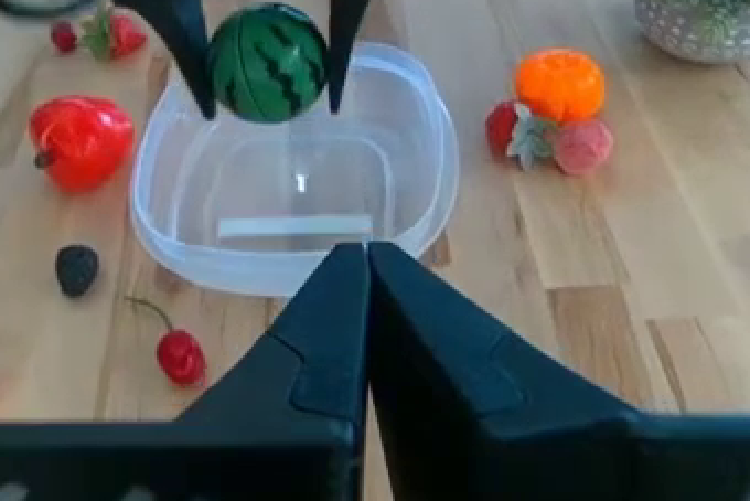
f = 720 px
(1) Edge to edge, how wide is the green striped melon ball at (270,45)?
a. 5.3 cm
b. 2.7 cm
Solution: a
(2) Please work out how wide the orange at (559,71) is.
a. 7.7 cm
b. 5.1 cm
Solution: b
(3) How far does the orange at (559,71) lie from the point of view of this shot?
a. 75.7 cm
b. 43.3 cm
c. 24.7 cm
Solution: b
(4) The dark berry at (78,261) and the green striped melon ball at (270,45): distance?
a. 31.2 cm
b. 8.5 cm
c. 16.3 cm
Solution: c
